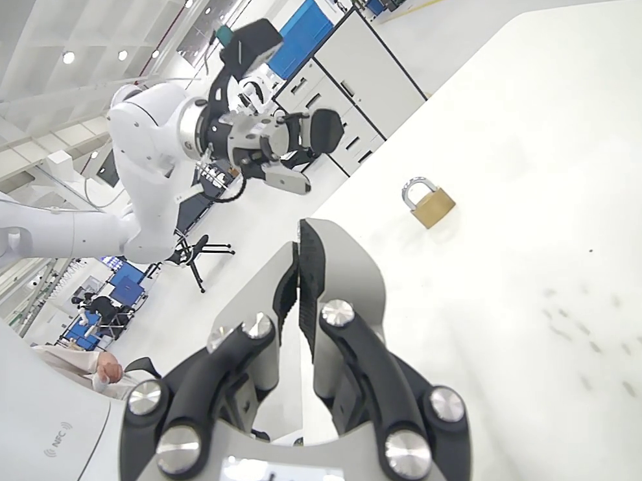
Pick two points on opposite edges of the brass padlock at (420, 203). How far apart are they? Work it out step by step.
Actual size ≈ 4.0 cm
Opposite edges: (411, 213), (437, 187)
Apparent size = √((437 − 411)² + (213 − 187)²) = 37 px
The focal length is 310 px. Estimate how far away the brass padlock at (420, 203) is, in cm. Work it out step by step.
Depth = focal length × actual size / apparent size = 310 × 4.0 / 37 = 33.5 cm
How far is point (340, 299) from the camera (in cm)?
8.6
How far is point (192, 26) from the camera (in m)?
5.45
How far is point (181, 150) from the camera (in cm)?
37.1
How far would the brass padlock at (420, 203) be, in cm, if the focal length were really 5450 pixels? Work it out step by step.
Depth = focal length × actual size / apparent size = 5450 × 4.0 / 37 = 589.2 cm
